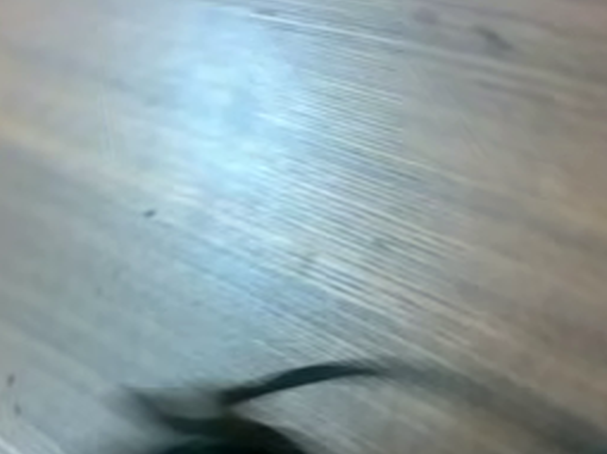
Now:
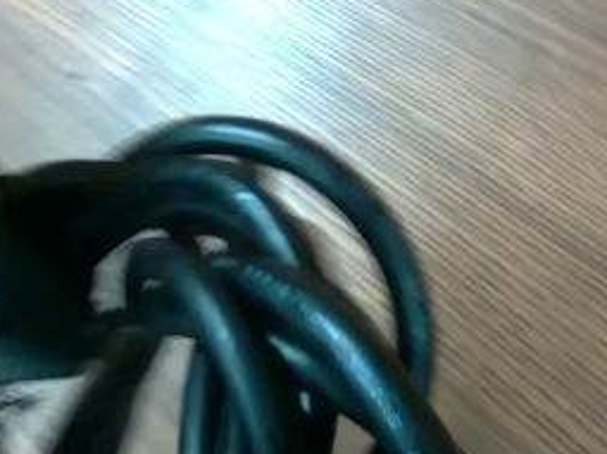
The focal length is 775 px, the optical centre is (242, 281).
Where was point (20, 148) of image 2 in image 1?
[112, 286]
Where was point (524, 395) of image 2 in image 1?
out of view
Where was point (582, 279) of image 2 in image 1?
out of view
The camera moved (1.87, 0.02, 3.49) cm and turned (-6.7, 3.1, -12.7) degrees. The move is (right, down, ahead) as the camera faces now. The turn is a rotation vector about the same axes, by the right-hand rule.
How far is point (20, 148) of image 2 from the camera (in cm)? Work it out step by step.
Match in image 1: (112, 286)
Lens distortion: small
With the camera's turn undone = (112, 286) rotated by (6.7, -3.1, 12.7) degrees = (80, 161)
Parallax in x = 80 - 20 = 60 px
Pixels from centre = 80 - 242 = -162 px
Depth = (focal length × move right - pixels from centre × move ahead) / parallax = (775 × 1.87 - (-162) × 3.49) / 60 = (1449.25 - (-565.38)) / 60 = 2014.63 / 60 = 33.6 cm
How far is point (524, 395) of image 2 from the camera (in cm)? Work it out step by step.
Match in image 1: out of view, so can't triangulate
Depth by eye ≈ 23.8 cm
